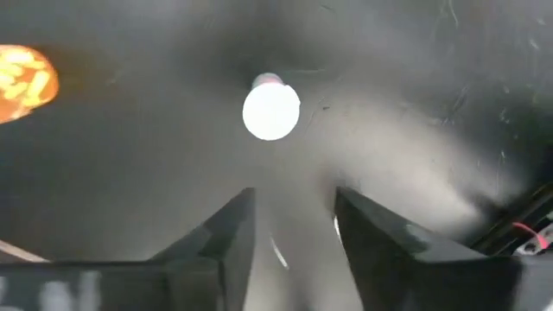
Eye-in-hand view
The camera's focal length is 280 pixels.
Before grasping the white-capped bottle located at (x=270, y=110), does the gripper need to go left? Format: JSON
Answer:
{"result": true}
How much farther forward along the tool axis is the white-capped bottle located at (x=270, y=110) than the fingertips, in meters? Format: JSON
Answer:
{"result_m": 0.030}
